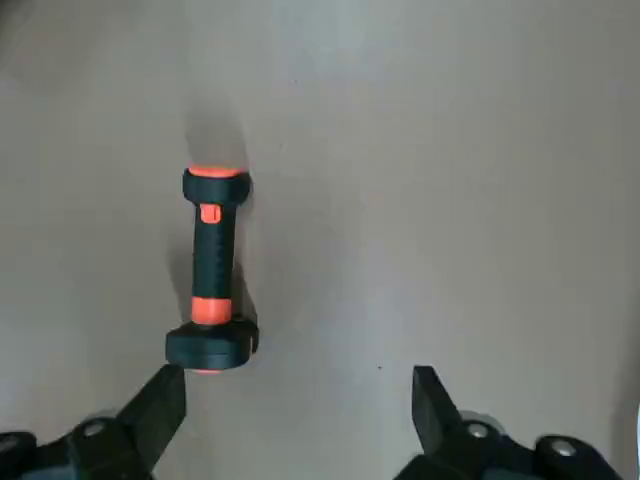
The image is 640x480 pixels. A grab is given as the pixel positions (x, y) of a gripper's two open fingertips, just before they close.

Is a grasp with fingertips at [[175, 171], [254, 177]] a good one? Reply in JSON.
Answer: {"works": false, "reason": "off_balance"}

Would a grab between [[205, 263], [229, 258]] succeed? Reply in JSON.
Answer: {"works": false, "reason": "too_narrow"}

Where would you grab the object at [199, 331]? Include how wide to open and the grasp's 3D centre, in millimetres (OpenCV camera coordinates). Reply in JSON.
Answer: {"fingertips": [[185, 258], [249, 258]], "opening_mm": 55, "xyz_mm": [-90, 11, 334]}

